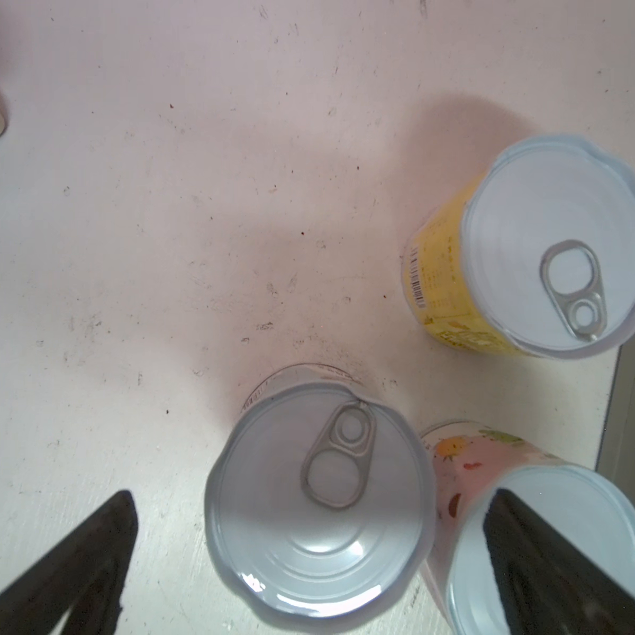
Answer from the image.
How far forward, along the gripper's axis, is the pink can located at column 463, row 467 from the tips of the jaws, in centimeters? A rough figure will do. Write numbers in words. three centimetres
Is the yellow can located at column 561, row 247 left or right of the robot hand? right
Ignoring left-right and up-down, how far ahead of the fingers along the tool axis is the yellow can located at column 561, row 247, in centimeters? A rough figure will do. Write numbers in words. six centimetres
